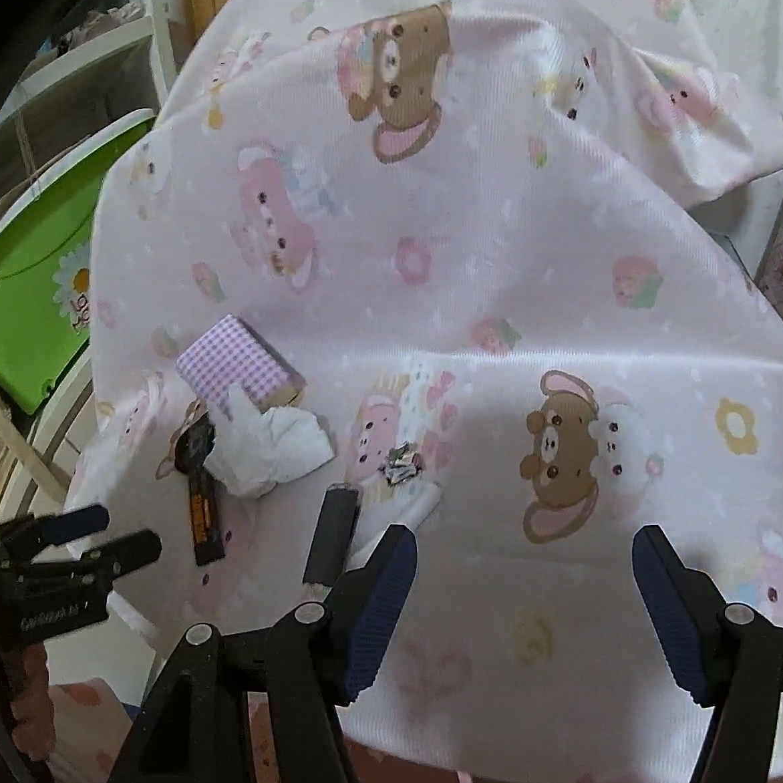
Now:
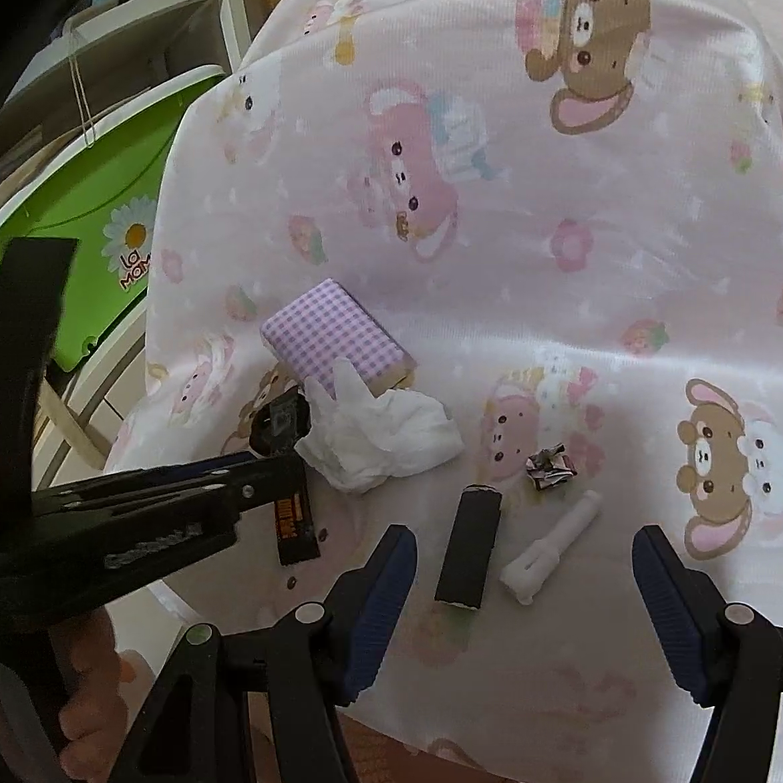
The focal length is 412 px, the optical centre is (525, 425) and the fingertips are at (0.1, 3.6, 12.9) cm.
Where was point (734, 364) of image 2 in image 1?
[592, 351]
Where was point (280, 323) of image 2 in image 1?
[190, 357]
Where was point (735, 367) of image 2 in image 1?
[594, 354]
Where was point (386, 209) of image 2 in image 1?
[262, 250]
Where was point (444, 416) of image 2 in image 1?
[317, 426]
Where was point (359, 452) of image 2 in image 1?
[249, 463]
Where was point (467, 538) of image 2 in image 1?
[327, 532]
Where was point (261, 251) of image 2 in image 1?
[175, 295]
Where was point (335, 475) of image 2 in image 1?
[232, 484]
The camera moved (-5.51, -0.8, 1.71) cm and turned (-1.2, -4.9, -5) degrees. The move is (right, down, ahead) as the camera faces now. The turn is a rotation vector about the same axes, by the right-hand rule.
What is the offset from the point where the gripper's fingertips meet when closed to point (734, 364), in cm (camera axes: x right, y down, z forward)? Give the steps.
In image 1: (592, 351)
Lens distortion: too large to triangulate
Depth ≈ 20.2 cm
Right of the camera ≈ 11.4 cm
Down from the camera ≈ -3.3 cm
Offset = (right, down, depth) - fingertips = (11.4, -3.3, 20.2) - (0.1, 3.6, 12.9) = (11.3, -6.9, 7.3) cm
Between the fingers? no
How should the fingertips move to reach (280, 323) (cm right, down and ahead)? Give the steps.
In image 1: (190, 357)
Lens distortion: too large to triangulate
Depth ≈ 18.8 cm
Right of the camera ≈ -13.2 cm
Down from the camera ≈ -5.5 cm
Offset = (right, down, depth) - fingertips = (-13.2, -5.5, 18.8) - (0.1, 3.6, 12.9) = (-13.3, -9.1, 5.9) cm
Between the fingers? no
